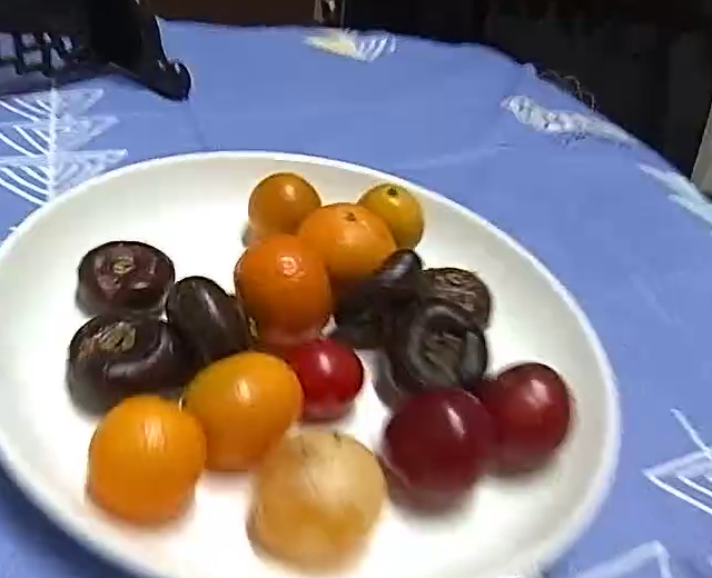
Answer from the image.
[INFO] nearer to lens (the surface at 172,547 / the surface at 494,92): the surface at 172,547
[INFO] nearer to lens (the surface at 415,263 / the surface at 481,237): the surface at 415,263
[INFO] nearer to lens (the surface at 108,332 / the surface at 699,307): the surface at 108,332
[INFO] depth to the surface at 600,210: 481 mm
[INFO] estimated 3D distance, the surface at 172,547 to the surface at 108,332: 87 mm
